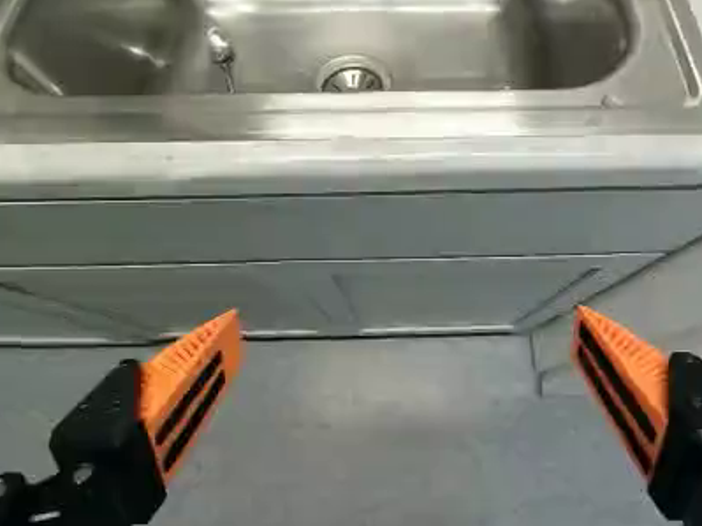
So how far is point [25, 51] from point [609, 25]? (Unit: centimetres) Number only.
51.4
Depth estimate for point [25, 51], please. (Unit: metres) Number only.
0.378
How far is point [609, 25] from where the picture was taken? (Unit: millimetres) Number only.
339
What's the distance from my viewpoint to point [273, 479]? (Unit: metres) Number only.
1.059
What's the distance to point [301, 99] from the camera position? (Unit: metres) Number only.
0.316
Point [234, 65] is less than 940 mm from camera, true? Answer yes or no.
Yes
